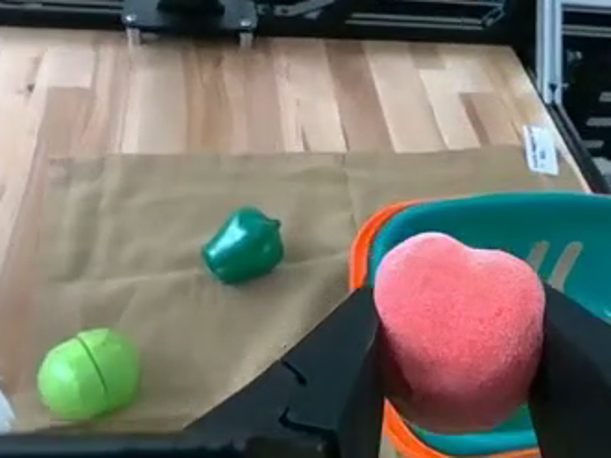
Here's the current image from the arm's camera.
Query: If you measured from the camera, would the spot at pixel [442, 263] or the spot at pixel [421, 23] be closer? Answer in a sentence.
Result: The spot at pixel [442, 263] is nearer.
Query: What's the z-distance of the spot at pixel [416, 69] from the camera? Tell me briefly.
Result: Looks like 637 millimetres.
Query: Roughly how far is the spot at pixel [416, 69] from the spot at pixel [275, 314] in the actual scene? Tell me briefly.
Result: Best guess: 343 millimetres.
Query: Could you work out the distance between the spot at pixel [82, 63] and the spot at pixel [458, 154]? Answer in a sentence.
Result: The distance is about 363 millimetres.
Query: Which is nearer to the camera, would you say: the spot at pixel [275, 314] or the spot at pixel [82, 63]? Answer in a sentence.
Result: The nearer one is the spot at pixel [275, 314].
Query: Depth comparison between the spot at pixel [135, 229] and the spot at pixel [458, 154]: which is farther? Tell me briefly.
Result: The spot at pixel [458, 154], by depth.
